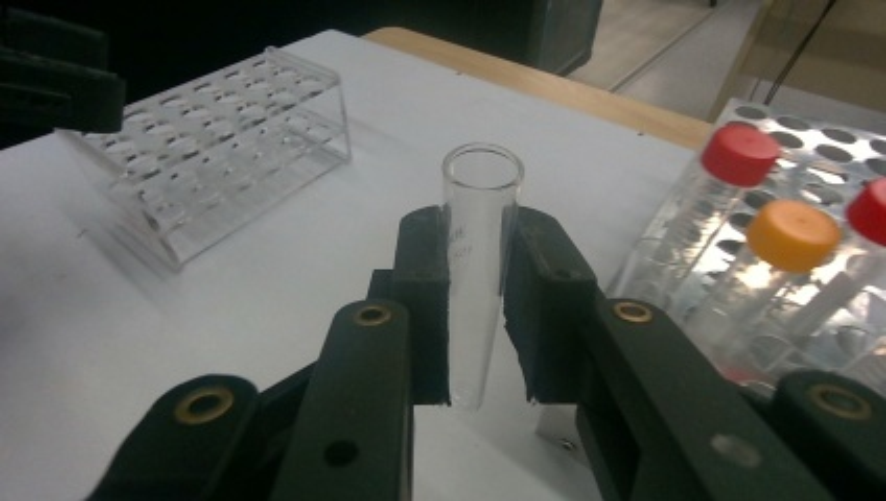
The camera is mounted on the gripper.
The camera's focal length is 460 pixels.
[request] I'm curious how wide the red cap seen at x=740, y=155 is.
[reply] about 1.9 cm
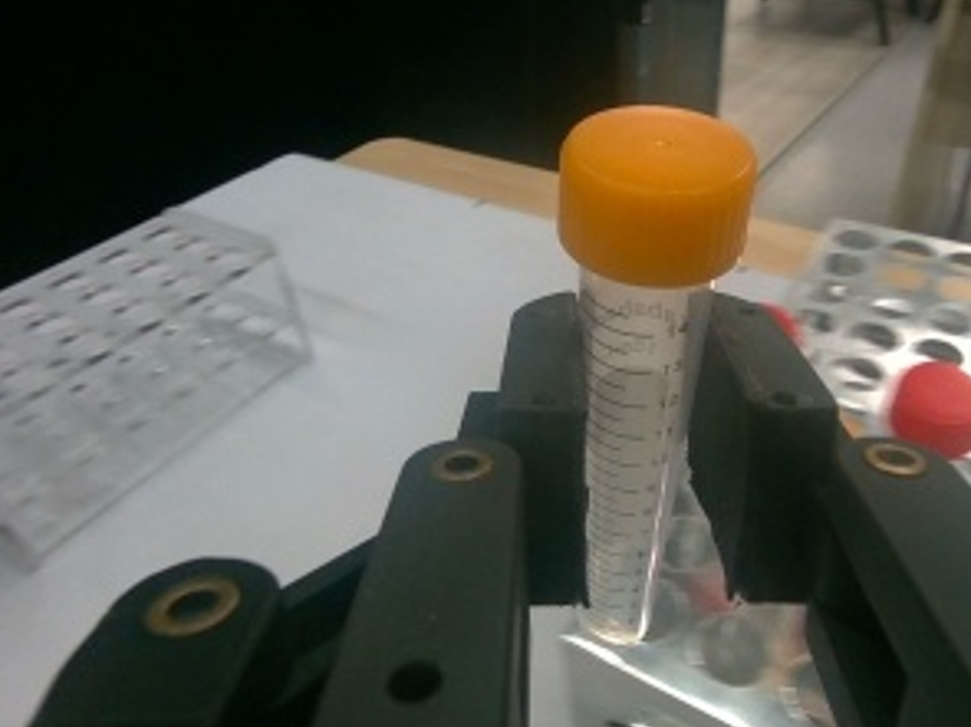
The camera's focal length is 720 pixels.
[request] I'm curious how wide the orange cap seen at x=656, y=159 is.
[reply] about 1.8 cm
